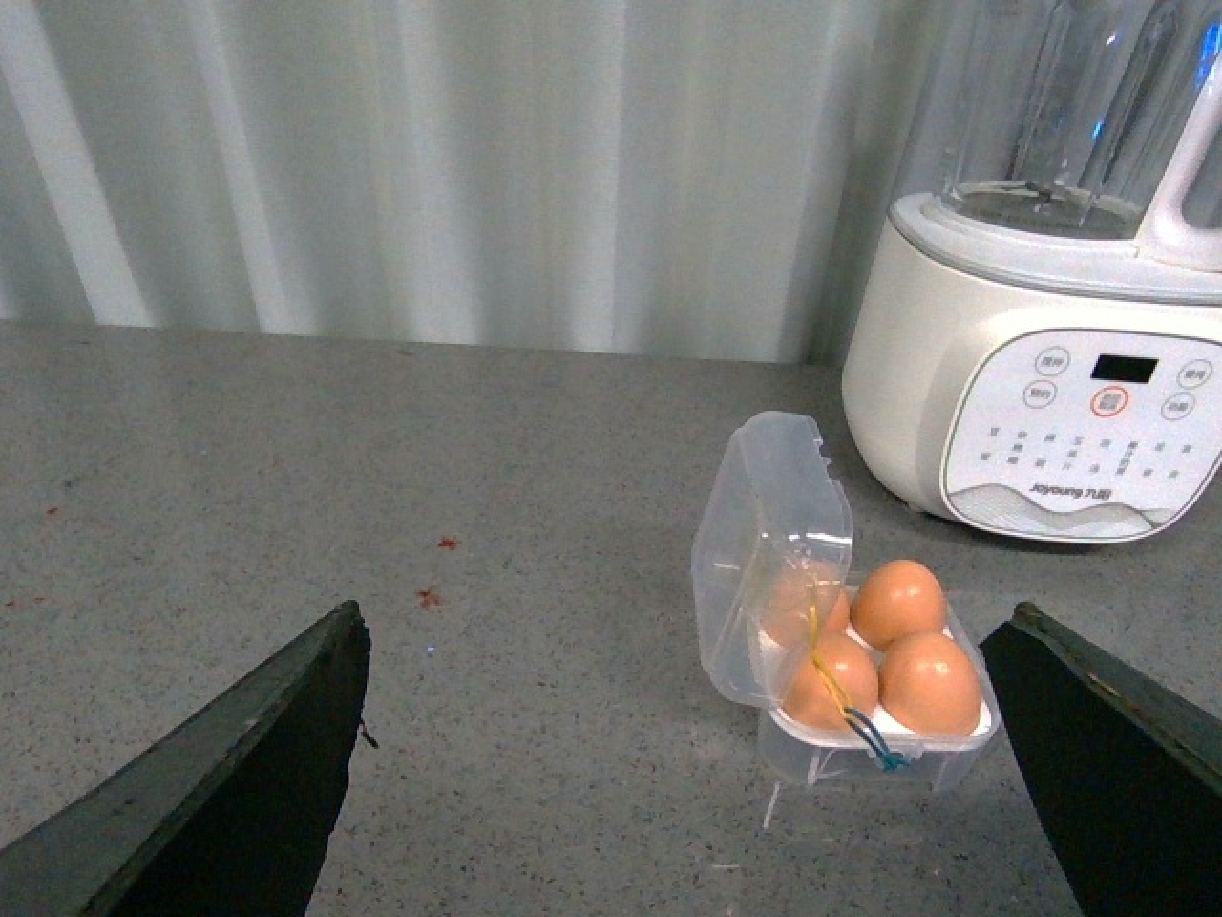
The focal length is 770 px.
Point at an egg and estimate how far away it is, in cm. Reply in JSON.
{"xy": [927, 673], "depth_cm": 30.9}
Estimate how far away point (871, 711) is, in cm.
30.7
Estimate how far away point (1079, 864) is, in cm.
8.5
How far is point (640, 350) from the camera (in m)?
0.71
